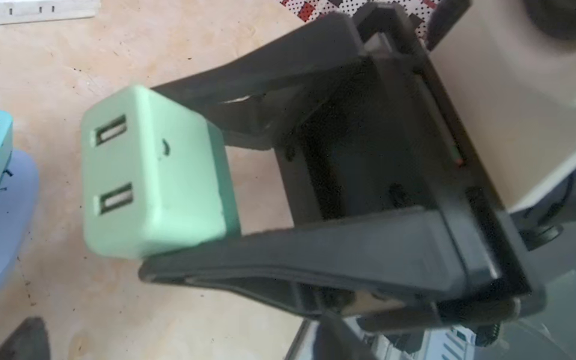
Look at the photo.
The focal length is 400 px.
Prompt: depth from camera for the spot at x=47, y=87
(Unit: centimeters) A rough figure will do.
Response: 32 centimeters.

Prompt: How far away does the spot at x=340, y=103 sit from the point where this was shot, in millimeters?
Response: 157 millimeters.

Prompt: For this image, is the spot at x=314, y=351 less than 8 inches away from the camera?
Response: Yes.

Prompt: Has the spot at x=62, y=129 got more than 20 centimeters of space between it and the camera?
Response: Yes.

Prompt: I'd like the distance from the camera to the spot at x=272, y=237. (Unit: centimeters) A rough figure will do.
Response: 11 centimeters.

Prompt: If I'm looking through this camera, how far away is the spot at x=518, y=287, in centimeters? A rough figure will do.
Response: 13 centimeters.

